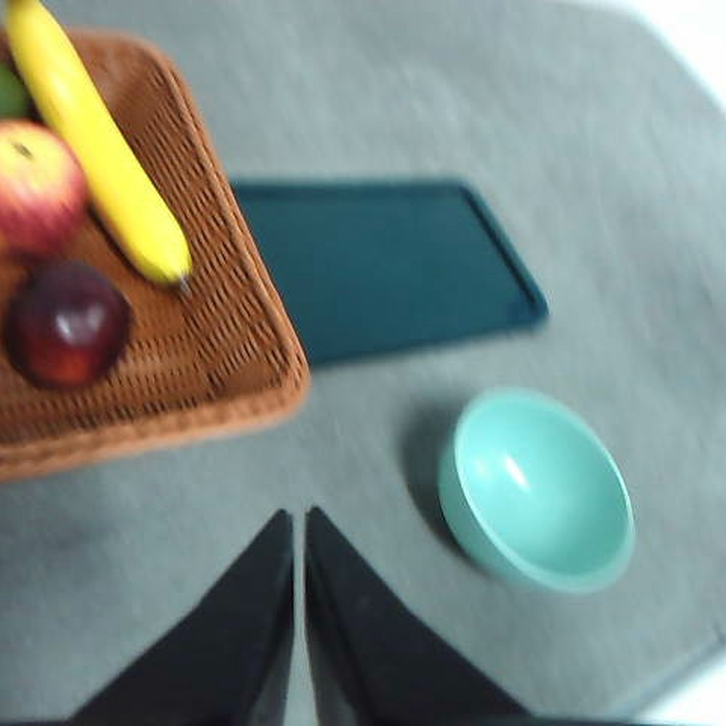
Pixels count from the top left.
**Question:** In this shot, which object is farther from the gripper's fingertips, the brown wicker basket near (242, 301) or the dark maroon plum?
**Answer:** the brown wicker basket

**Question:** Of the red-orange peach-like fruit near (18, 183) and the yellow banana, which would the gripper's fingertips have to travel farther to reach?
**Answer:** the yellow banana

